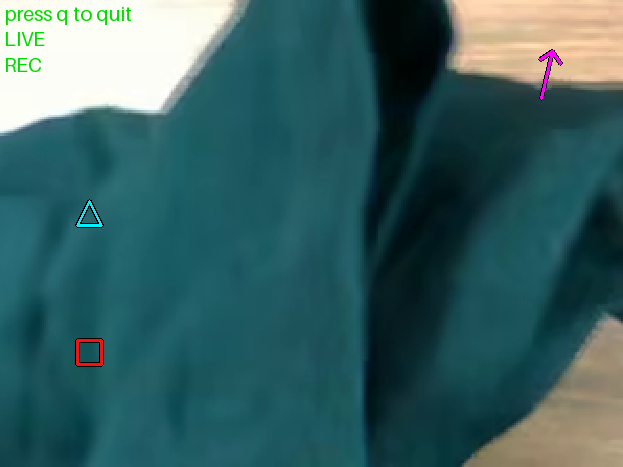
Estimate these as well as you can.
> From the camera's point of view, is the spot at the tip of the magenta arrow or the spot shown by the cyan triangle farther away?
the spot shown by the cyan triangle
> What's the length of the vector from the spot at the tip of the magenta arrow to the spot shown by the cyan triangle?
20.6 centimetres
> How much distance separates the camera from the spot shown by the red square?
32.4 centimetres
